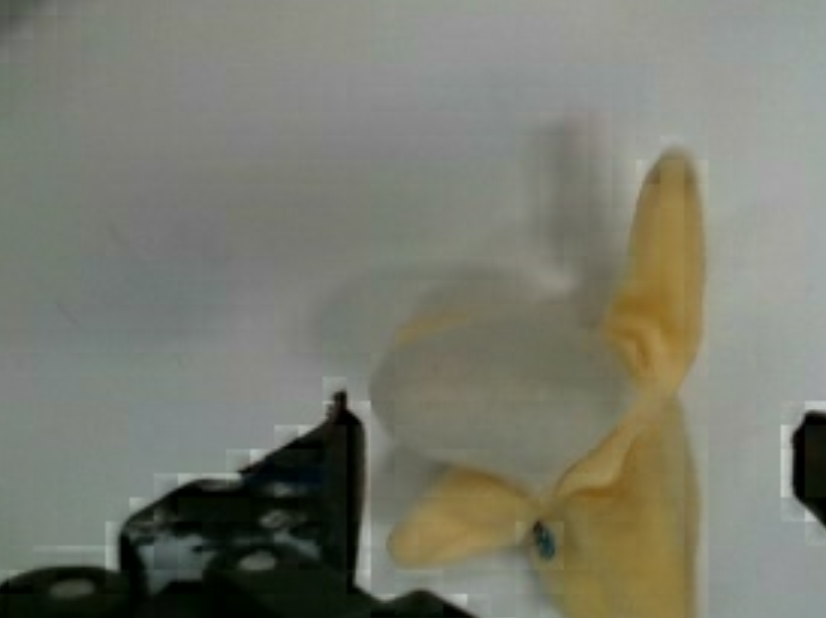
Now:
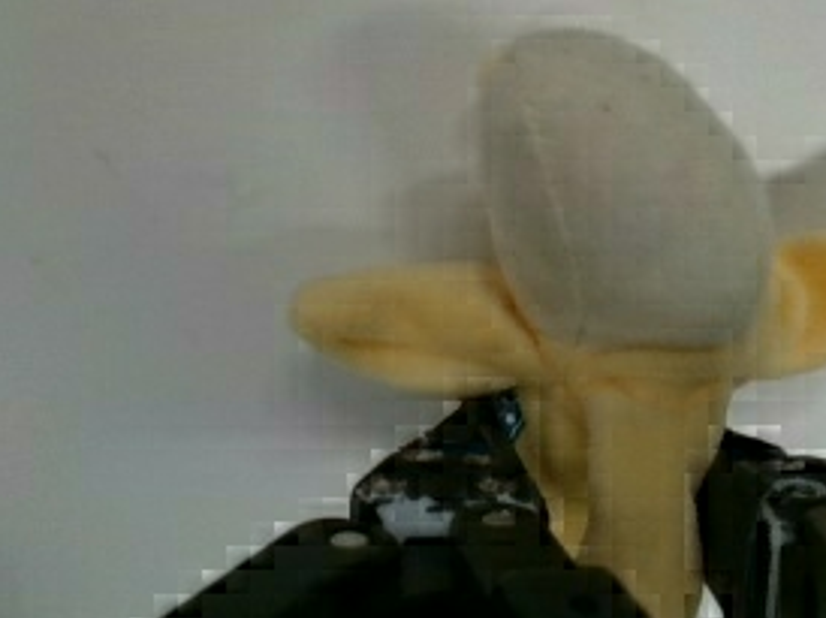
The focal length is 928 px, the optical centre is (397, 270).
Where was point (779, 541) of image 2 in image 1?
on the gripper
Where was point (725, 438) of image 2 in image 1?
on the gripper
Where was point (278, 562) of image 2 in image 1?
on the gripper
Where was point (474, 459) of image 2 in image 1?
on the gripper
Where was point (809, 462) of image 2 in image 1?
on the gripper
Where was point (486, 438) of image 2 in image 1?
on the gripper
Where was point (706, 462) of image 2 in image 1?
on the gripper
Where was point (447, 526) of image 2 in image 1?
on the gripper
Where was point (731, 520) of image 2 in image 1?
on the gripper
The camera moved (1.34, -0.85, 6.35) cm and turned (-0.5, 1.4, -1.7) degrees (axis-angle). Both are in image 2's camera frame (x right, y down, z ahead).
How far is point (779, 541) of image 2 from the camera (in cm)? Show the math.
Match in image 1: it moves with the camera, so can't triangulate
Estimated depth ≈ 12.4 cm
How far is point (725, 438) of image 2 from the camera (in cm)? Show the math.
Match in image 1: it moves with the camera, so can't triangulate
Estimated depth ≈ 14.8 cm
